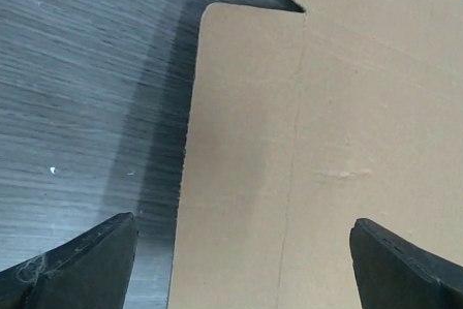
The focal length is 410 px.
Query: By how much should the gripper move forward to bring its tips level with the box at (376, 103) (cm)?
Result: ~10.5 centimetres
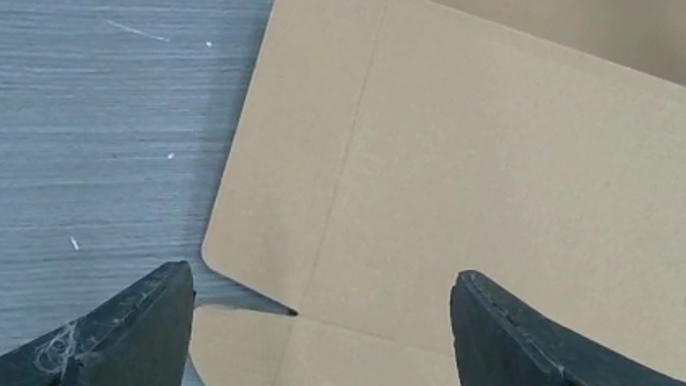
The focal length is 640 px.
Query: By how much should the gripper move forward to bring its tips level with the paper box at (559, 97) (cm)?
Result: ~18.5 centimetres
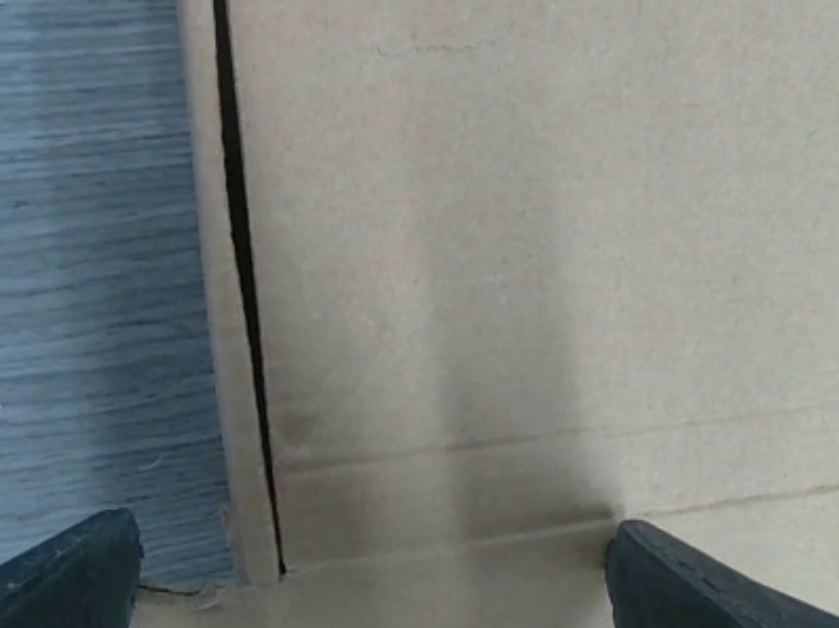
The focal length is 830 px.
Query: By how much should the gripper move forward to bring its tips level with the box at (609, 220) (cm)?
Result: ~3.4 centimetres
